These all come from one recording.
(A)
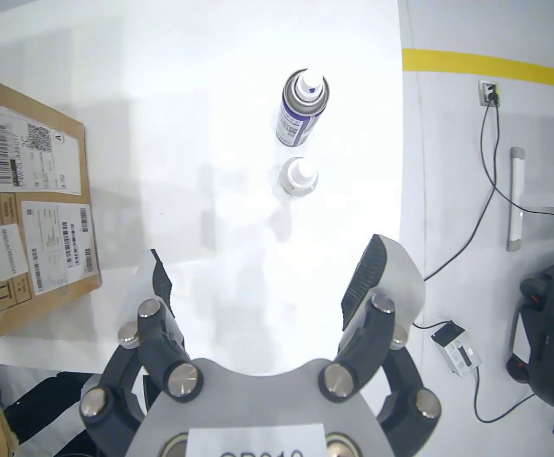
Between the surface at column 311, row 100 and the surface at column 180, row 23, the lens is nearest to the surface at column 311, row 100.
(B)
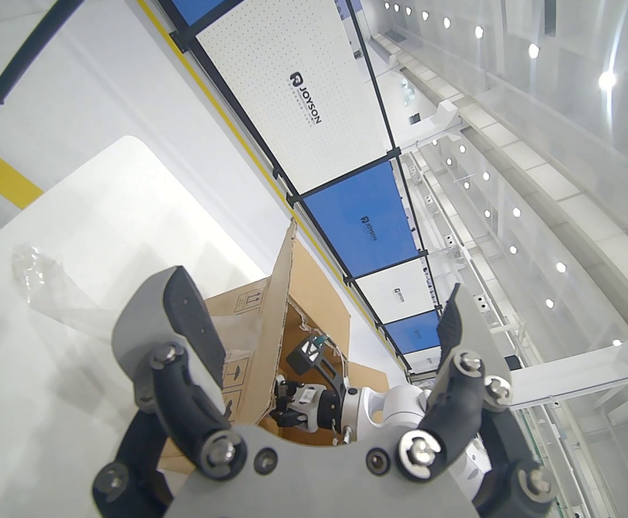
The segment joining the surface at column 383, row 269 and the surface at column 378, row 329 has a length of 139.9 cm.
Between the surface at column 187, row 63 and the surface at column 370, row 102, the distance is 144.3 cm.
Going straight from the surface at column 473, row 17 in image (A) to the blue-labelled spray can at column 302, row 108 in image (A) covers 150.1 cm.
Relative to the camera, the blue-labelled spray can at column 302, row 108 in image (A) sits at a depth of 18.8 cm.
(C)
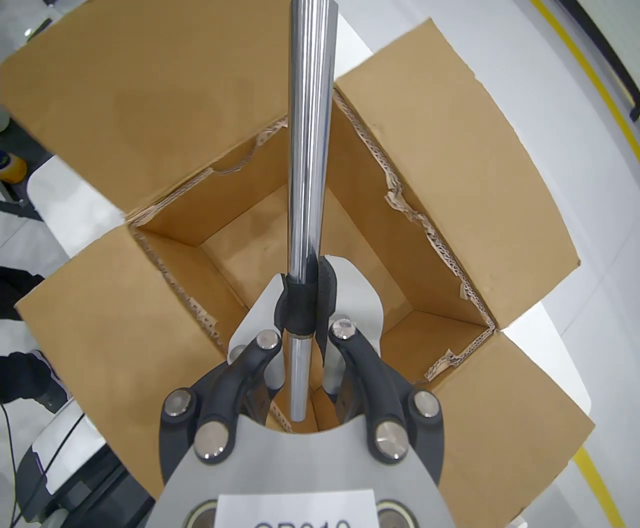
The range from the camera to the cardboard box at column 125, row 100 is 16.0 cm.
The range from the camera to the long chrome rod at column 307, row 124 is 8.9 cm.
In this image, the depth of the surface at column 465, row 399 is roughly 22.8 cm.
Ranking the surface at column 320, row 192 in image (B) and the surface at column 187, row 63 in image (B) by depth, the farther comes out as the surface at column 320, row 192 in image (B).
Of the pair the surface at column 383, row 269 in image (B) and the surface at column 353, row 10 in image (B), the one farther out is the surface at column 383, row 269 in image (B).
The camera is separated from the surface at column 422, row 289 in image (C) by 33.1 cm.
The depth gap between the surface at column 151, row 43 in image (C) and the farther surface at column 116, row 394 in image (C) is 4.4 cm.
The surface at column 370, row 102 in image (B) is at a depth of 221.2 cm.
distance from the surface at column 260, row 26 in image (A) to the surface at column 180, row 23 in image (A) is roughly 11.0 cm
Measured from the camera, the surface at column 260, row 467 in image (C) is 5.2 cm away.
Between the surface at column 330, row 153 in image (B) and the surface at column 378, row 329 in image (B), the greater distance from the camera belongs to the surface at column 378, row 329 in image (B).
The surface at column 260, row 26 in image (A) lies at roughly 26.8 cm from the camera.
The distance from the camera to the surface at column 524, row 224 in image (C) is 24.5 cm.
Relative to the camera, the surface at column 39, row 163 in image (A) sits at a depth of 21.0 cm.
